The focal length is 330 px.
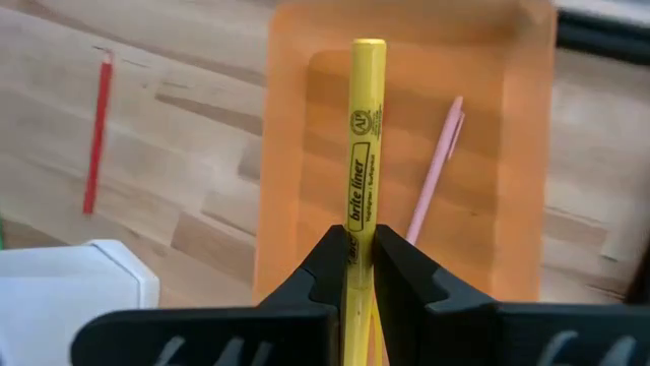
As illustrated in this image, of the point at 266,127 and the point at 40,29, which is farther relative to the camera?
the point at 40,29

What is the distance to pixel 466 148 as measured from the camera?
10.65 inches

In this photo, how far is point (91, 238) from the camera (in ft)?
1.15

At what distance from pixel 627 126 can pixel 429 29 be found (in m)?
0.17

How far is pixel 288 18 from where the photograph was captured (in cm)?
25.0

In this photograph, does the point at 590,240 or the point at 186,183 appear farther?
the point at 186,183

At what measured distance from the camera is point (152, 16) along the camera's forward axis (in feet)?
1.11

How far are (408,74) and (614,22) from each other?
6.01 inches

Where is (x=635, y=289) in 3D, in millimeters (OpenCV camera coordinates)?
(226, 79, 241)

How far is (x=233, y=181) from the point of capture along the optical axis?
1.036 feet

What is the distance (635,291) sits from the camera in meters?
0.24

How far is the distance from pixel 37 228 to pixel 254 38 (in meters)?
0.32

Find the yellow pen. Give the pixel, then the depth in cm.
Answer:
[363,153], 9.2 cm

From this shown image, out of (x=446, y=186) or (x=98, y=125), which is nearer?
(x=446, y=186)

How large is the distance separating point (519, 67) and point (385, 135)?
0.387ft

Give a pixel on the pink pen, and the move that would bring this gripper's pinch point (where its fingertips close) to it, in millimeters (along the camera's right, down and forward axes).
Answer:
(435, 169), offset (76, -30, 163)

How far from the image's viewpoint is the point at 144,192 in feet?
1.10

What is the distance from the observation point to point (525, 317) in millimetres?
34

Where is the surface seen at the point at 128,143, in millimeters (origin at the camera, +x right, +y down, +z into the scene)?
(-212, -41, 342)
